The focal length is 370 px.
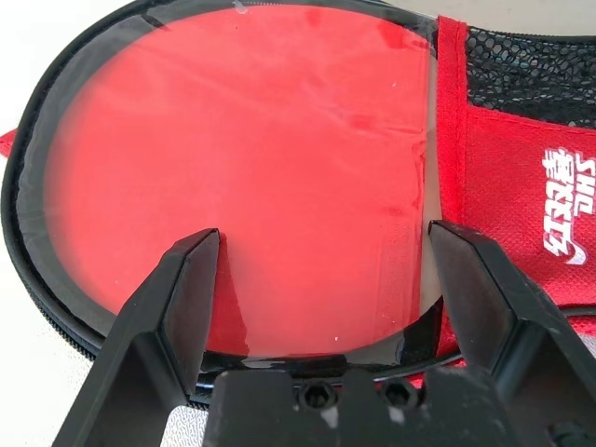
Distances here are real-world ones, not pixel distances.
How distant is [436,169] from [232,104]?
0.274ft

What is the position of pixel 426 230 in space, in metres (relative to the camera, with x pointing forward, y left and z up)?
(0.130, -0.045, -0.002)

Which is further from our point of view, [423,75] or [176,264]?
[423,75]

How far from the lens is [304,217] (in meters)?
0.13

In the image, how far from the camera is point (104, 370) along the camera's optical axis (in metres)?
0.07

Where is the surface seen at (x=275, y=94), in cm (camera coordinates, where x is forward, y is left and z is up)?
(15.0, 0.9, 5.3)

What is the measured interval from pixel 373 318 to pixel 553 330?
0.06 meters

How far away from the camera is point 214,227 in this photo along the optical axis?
13.1cm

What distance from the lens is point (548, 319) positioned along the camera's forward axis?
71 millimetres

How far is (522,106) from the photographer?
146 millimetres

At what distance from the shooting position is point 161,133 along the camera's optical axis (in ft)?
0.48

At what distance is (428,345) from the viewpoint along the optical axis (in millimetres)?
116

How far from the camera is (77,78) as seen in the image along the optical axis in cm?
15.6

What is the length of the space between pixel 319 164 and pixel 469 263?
0.07 m

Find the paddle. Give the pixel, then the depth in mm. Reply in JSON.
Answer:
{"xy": [250, 168], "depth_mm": 139}

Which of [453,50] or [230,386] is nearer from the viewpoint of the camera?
[230,386]

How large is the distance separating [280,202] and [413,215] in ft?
0.16

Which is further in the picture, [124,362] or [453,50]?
[453,50]
